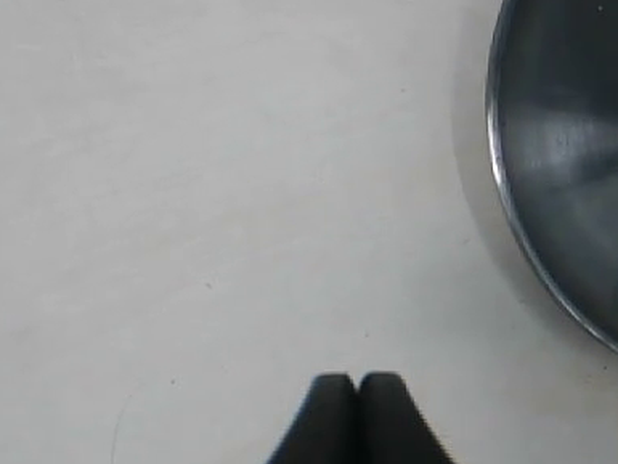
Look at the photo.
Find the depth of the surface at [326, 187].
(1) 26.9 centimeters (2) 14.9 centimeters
(1)
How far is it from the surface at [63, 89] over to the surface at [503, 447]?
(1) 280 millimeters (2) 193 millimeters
(2)
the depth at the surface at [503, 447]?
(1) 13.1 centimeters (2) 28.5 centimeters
(2)
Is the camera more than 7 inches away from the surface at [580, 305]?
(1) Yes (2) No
(1)
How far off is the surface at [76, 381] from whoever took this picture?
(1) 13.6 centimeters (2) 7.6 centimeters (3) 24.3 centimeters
(3)
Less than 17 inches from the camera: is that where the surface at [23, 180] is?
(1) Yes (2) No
(1)
